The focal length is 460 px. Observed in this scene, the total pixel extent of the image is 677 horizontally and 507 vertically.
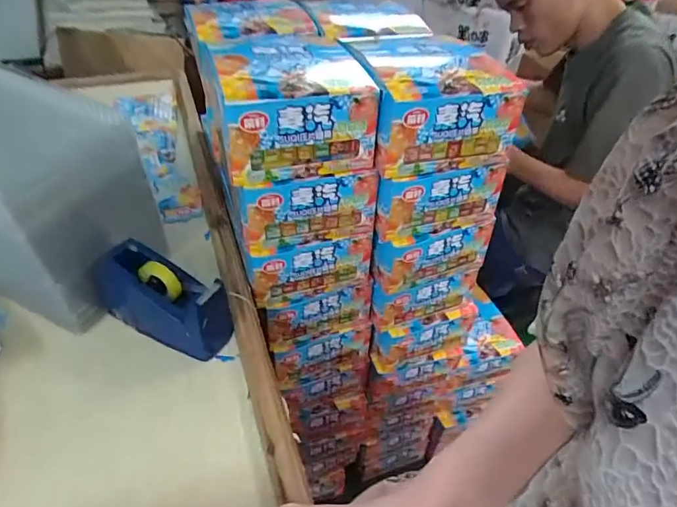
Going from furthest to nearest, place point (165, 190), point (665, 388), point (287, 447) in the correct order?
point (165, 190), point (287, 447), point (665, 388)

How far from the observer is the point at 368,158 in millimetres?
492

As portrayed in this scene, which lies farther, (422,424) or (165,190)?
(422,424)

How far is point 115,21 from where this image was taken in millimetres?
1909

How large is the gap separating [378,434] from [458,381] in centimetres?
18.2

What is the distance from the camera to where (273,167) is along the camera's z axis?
0.467 metres

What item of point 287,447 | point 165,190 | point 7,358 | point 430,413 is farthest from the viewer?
point 430,413

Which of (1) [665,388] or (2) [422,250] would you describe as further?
(2) [422,250]

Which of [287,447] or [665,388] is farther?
[287,447]

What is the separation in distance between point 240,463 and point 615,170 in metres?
0.367

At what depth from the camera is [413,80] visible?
1.507 ft

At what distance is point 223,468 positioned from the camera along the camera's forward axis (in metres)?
0.404

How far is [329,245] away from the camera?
55.1cm

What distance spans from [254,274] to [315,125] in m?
0.197

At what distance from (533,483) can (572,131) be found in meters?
0.773

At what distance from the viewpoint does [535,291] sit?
121.0cm

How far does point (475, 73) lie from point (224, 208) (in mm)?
369

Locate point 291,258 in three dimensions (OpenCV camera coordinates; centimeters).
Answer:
(-5.5, 0.6, 53.9)

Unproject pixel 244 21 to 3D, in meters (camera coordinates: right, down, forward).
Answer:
(-0.125, -0.310, 0.611)

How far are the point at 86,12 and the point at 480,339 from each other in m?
1.940

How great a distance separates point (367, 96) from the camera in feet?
1.464

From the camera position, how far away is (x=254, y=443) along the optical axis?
16.47 inches

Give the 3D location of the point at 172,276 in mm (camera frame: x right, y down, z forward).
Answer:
(-168, 23, 462)
